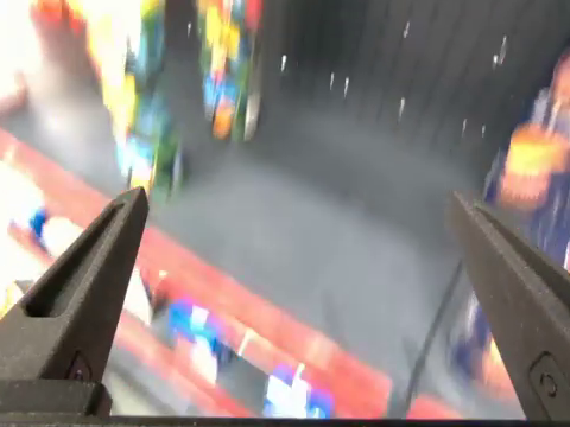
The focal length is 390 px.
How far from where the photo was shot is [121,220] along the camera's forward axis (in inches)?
4.03

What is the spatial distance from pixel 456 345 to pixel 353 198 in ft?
0.59

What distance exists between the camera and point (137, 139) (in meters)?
0.35

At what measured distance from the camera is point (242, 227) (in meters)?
0.40

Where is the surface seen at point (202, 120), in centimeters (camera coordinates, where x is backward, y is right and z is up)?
(-50.1, -10.8, 12.1)

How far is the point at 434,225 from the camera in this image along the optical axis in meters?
0.42

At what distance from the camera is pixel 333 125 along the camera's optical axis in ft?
1.70

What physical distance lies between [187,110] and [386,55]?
0.851ft

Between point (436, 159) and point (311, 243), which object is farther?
point (436, 159)

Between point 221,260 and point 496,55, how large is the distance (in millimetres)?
345

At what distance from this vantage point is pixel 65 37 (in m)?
0.62

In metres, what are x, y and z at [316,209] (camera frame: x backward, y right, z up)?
(-0.421, 0.033, 0.005)

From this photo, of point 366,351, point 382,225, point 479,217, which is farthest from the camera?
point 382,225

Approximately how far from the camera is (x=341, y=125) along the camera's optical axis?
1.706ft

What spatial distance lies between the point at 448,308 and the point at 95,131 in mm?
440

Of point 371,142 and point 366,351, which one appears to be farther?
point 371,142

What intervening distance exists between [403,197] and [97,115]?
39.1 centimetres

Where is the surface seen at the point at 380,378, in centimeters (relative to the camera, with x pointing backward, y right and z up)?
(-32.3, 7.8, -13.7)

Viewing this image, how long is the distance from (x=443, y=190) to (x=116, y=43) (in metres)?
0.37

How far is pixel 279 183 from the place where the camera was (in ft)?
1.45

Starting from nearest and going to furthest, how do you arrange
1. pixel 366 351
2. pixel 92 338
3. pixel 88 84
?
pixel 92 338
pixel 366 351
pixel 88 84

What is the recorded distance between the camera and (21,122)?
46.8 cm

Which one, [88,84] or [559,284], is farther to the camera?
[88,84]
